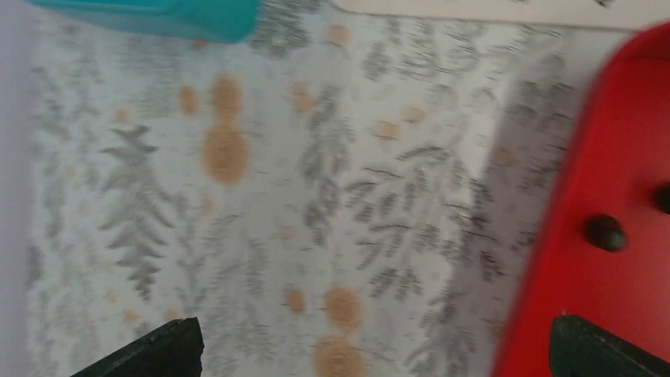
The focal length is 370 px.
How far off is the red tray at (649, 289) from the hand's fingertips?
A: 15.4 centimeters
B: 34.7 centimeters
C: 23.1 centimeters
A
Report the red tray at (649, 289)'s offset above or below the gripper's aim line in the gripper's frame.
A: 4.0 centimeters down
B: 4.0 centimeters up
A
